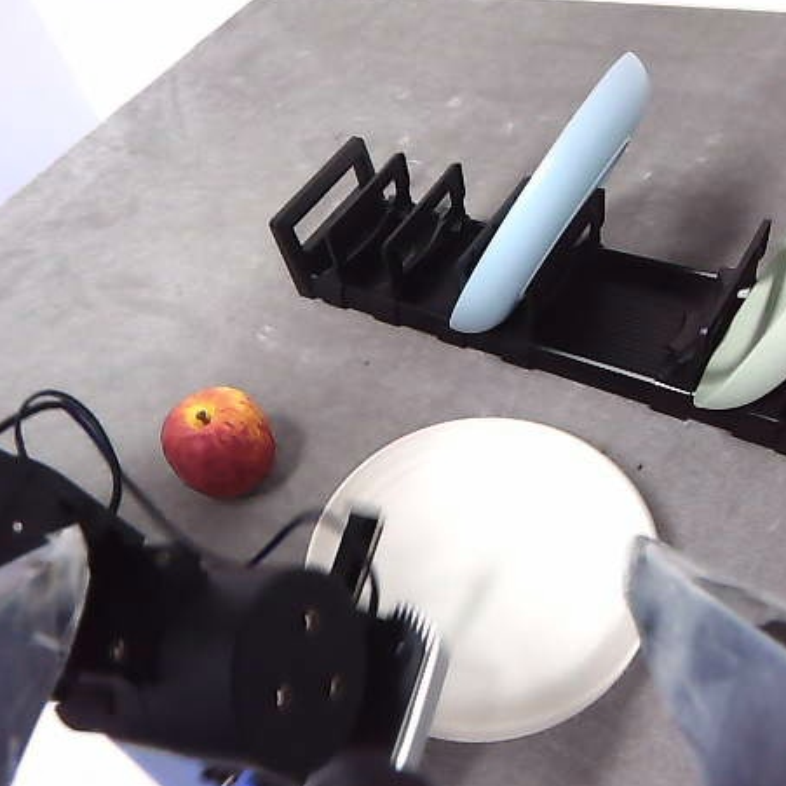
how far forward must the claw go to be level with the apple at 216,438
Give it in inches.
Close to 14 in.
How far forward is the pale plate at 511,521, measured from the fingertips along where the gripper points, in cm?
Something like 31 cm.
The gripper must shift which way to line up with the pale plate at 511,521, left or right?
Looks like right.
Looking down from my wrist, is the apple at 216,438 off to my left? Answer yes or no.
Yes
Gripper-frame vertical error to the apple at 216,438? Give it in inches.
The up/down move of the end effector in its own frame that lines it up with the apple at 216,438 is 5 in down.
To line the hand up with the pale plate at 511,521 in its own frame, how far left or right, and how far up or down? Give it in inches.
It's 4 in right and 7 in down in the gripper's frame.
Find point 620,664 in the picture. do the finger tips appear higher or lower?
The finger tips are higher in the picture.
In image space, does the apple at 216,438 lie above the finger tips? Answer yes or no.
Yes.
